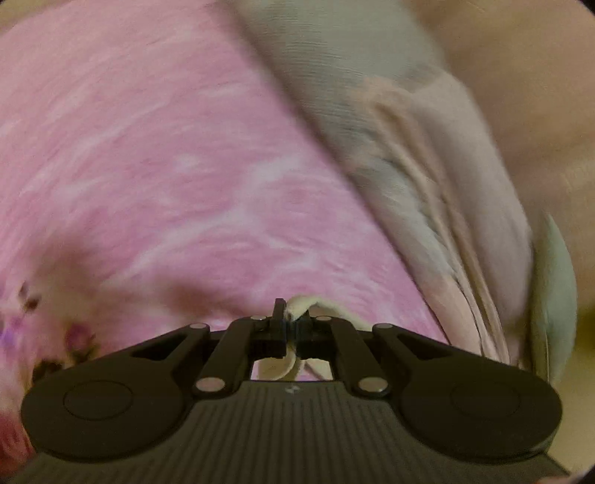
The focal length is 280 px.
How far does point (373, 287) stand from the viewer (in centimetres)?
41.9

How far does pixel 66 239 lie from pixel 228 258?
0.184 meters

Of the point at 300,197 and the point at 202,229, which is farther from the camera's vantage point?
the point at 300,197

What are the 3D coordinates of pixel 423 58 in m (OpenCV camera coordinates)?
(0.278, -0.375, 0.443)

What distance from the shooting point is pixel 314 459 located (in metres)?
0.038

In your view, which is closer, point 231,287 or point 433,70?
point 231,287

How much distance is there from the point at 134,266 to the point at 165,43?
329 mm

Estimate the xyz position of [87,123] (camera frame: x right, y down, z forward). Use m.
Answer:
(-0.239, -0.134, 0.238)

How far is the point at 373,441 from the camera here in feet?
0.136

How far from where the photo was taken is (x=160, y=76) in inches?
11.87

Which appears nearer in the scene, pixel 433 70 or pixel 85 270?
pixel 85 270

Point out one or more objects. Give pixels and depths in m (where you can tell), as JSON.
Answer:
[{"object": "pink blanket", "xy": [168, 168], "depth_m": 0.289}, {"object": "pale yellow cloth", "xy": [301, 305]}]

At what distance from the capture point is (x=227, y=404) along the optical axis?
5.3 centimetres

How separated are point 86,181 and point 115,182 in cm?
3.6

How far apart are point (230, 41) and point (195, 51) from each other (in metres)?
0.076

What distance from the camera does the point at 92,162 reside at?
238mm

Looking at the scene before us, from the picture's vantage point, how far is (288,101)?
41.2 cm

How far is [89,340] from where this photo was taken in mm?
203
